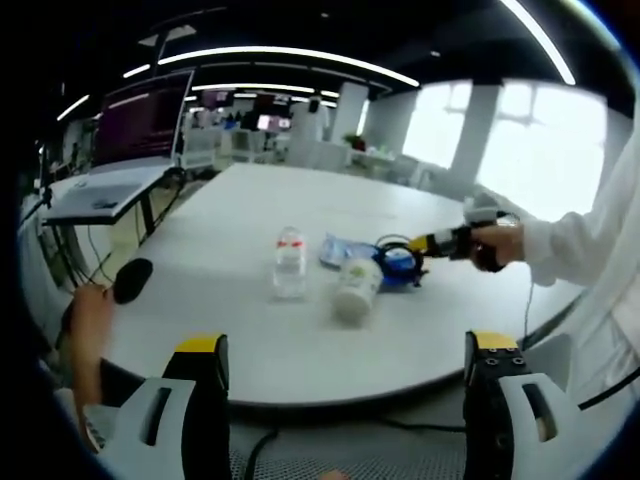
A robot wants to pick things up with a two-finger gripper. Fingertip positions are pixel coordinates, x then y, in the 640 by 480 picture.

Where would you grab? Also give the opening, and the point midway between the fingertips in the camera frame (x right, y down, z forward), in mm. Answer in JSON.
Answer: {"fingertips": [[270, 254], [308, 257]], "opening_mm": 69, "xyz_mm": [-93, 19, 376]}

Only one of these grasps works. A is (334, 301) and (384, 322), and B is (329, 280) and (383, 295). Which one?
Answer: B

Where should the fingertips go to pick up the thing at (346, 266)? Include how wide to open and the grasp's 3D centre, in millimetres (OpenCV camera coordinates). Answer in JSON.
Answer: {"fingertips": [[331, 276], [381, 296]], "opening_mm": 86, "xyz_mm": [24, 65, 333]}

